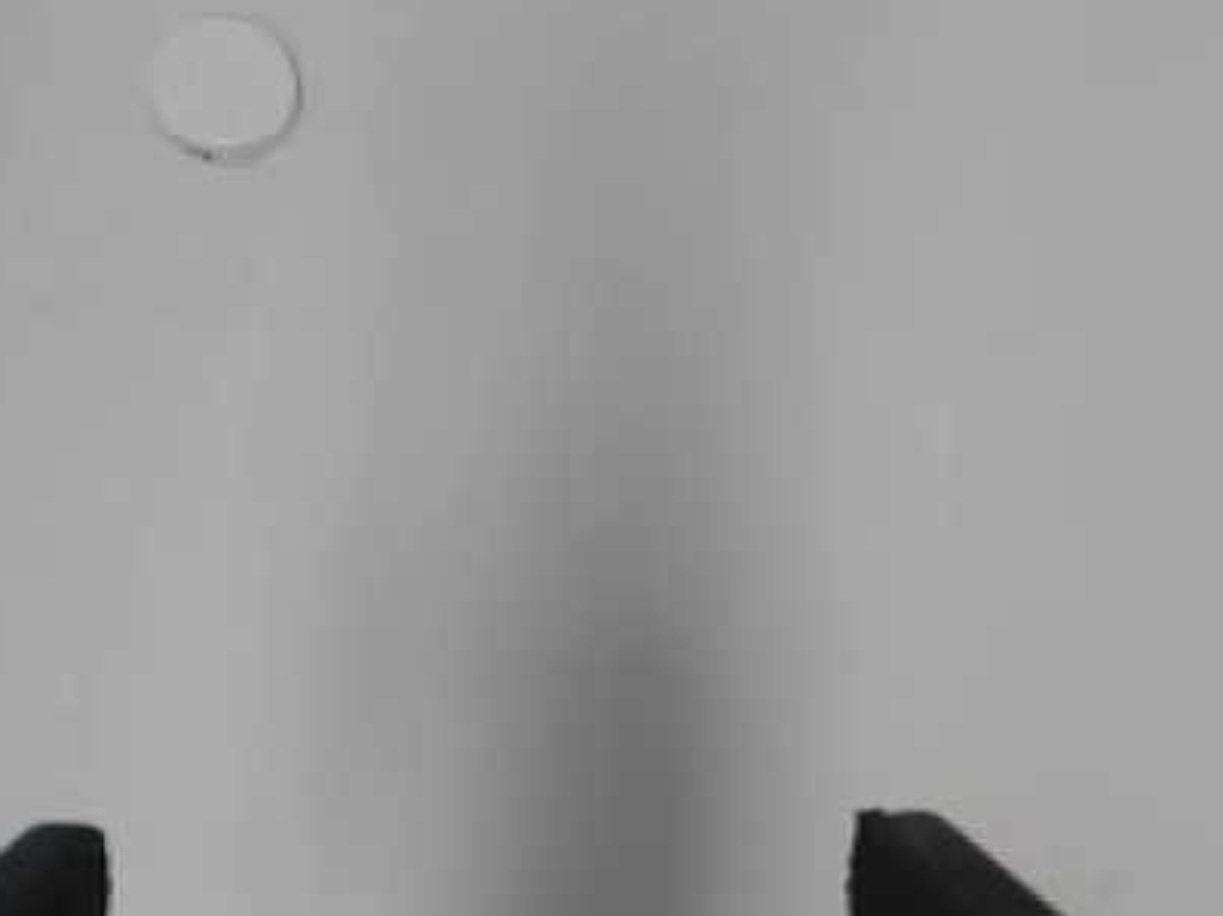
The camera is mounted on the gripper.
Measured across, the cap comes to 40 mm.
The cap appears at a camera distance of 406 mm.
